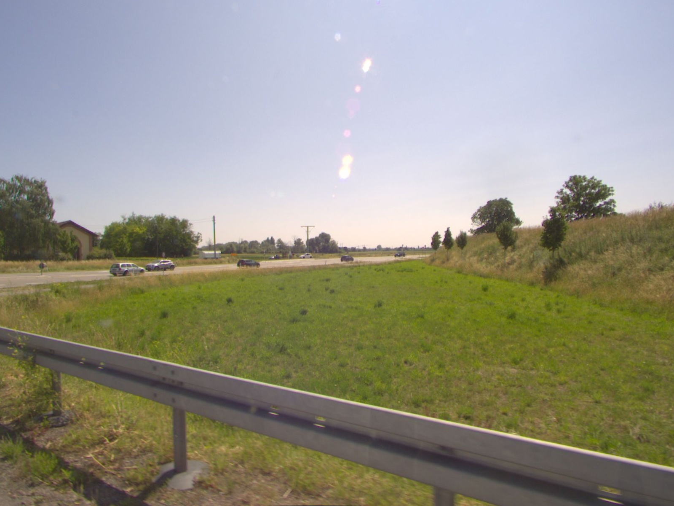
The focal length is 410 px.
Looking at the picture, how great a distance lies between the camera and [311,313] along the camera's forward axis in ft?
72.8

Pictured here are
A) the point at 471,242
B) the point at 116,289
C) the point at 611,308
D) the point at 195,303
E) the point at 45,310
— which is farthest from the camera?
the point at 471,242

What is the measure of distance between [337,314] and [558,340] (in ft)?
34.0

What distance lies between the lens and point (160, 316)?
21695 millimetres

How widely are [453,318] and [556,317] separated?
5.48 metres

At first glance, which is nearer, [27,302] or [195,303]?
[27,302]

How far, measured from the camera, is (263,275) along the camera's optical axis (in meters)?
54.8

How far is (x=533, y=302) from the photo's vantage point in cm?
2795

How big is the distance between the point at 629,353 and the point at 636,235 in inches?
871

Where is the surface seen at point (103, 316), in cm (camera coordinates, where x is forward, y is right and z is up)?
(2102, -1228, -320)

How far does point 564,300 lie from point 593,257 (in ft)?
26.3

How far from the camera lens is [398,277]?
5129cm

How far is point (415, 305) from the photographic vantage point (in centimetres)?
2572

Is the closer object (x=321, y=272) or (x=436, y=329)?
(x=436, y=329)

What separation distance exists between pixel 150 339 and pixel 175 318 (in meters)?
6.09

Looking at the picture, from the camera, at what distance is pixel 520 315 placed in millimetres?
21850

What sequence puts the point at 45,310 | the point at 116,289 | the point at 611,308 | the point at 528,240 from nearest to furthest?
the point at 45,310 → the point at 611,308 → the point at 116,289 → the point at 528,240

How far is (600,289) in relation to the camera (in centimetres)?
2755

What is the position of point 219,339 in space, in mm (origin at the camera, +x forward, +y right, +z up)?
(16123, -4661, -3296)

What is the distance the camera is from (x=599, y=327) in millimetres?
19020

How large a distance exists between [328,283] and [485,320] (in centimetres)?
2379

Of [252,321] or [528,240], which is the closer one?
[252,321]

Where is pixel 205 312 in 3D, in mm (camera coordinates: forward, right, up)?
(23841, -7725, -3347)
